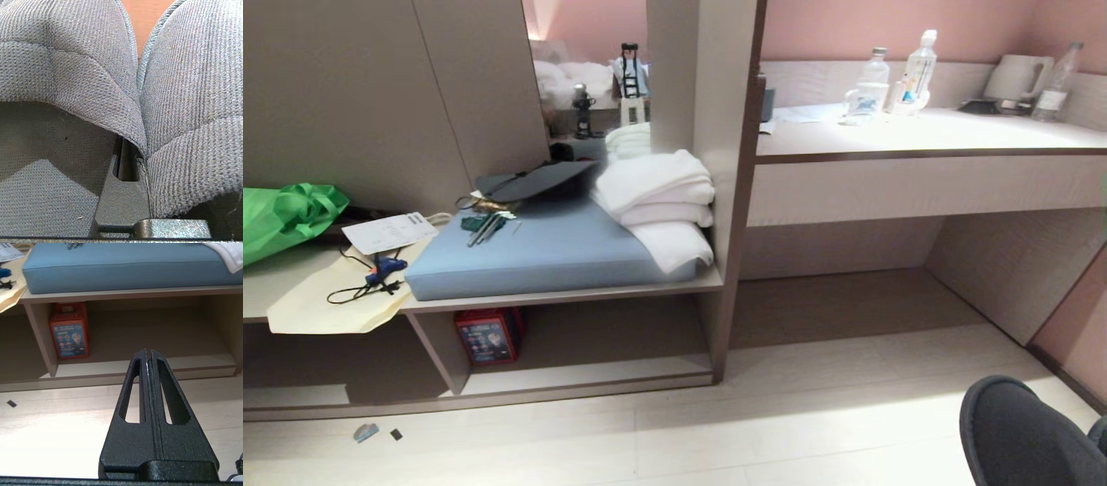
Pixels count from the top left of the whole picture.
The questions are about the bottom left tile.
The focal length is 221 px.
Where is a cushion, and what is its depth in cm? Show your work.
Pixel: (131, 263)
Endpoints: (22, 269), (222, 260)
Apparent span = √((222 - 22)² + (269 - 260)²) = 200 px
Real span ≈ 59.1 cm
Distance = focal length · real span / apparent span = 221 · 59.1 / 200 = 65.3 cm
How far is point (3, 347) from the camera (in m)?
1.025
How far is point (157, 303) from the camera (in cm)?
124.2
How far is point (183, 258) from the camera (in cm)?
65.6
